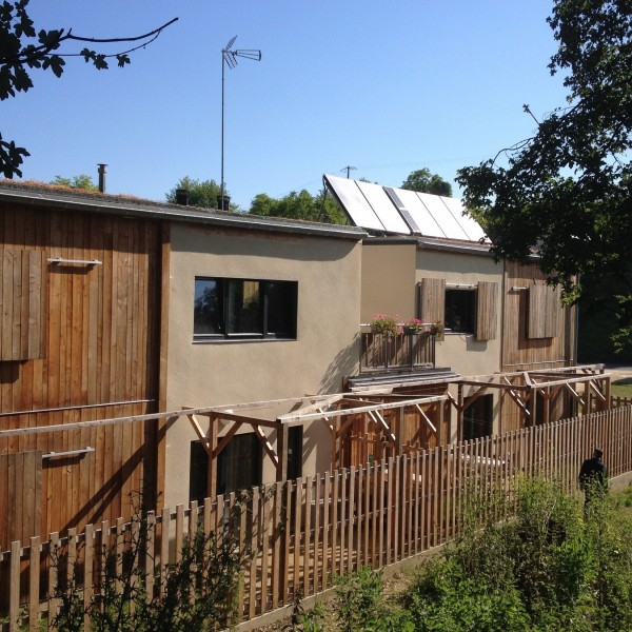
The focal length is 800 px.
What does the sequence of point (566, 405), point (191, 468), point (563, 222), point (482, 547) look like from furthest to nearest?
point (566, 405)
point (563, 222)
point (191, 468)
point (482, 547)

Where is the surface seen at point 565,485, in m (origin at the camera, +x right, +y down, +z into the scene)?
(4.36, 2.96, 14.03)

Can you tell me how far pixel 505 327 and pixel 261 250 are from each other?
30.8 feet

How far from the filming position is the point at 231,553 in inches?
246

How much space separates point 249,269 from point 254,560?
658cm

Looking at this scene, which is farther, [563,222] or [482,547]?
[563,222]

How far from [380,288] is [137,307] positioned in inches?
310

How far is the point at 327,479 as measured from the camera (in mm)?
9359

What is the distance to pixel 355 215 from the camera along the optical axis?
19.3m

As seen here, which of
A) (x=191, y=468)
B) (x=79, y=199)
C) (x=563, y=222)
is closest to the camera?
(x=79, y=199)

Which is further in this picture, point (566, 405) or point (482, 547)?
point (566, 405)

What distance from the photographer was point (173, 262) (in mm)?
12109

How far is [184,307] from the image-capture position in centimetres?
1232

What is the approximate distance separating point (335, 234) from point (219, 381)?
3.74 meters

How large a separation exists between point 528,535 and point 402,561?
6.44 feet

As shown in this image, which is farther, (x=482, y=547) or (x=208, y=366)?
(x=208, y=366)

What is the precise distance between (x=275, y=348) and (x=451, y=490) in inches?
167

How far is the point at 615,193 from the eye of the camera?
1478 centimetres

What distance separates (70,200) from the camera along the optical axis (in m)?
10.5

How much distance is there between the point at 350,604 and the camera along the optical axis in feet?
20.8

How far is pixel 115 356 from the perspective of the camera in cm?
1135

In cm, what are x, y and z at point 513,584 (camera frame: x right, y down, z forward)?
(191, 259, 775)

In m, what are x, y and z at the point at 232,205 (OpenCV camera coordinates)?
(-7.93, -10.42, 75.88)
